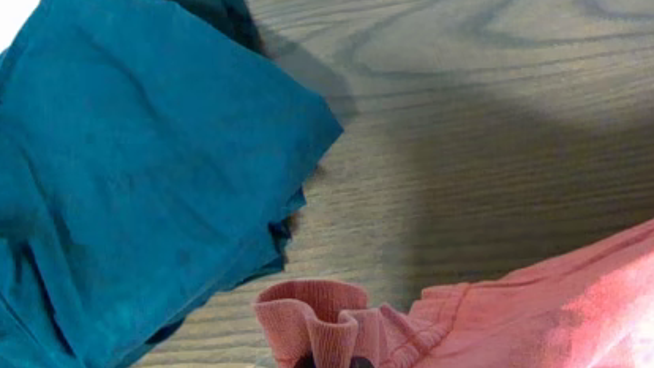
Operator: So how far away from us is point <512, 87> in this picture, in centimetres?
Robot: approximately 41.3 centimetres
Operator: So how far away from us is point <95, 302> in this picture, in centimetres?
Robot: approximately 31.2 centimetres
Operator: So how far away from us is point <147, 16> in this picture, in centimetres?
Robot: approximately 40.1 centimetres
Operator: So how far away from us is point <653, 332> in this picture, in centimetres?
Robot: approximately 32.3 centimetres
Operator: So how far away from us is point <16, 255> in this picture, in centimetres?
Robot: approximately 33.4 centimetres
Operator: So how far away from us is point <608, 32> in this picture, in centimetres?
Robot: approximately 40.7 centimetres
